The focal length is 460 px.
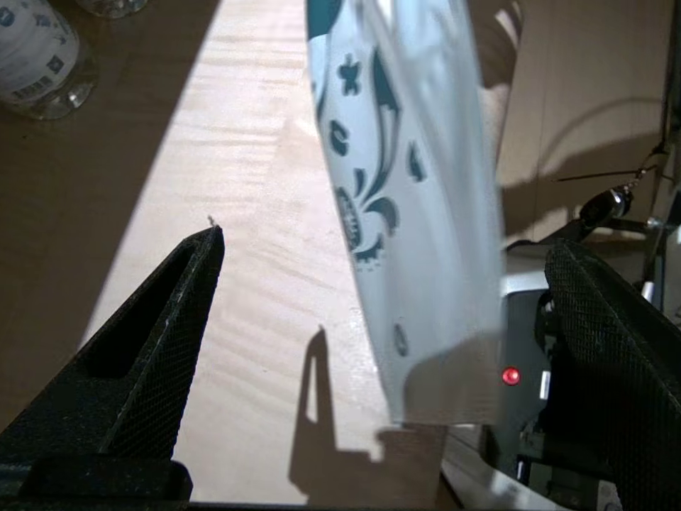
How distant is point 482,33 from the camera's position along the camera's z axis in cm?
28.8

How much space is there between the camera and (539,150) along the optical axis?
1088mm

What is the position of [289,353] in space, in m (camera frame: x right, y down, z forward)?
(-0.027, 0.052, 0.244)

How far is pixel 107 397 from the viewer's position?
75mm

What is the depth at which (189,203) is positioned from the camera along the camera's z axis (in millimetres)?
283

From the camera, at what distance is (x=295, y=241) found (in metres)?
0.264

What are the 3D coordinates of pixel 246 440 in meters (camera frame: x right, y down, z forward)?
(-0.047, 0.094, 0.233)

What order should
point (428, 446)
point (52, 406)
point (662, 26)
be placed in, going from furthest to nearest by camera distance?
point (662, 26) → point (428, 446) → point (52, 406)

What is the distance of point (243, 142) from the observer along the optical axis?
290mm

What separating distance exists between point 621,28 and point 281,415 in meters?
1.351

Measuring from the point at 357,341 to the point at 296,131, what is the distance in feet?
0.441

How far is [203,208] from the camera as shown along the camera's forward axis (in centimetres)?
28.0

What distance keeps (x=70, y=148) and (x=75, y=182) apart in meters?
0.027

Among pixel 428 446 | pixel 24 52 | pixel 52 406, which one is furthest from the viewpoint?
pixel 24 52

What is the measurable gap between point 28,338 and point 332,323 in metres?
0.181

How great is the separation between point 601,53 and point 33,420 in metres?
1.384

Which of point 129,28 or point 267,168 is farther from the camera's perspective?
point 129,28

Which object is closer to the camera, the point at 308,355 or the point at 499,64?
the point at 308,355

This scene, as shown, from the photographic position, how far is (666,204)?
1.143ft

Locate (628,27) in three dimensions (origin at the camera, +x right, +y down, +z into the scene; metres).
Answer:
(0.731, -0.577, 1.152)

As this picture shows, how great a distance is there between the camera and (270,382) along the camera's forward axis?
24.1 cm

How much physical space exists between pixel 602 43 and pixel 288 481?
1318 millimetres
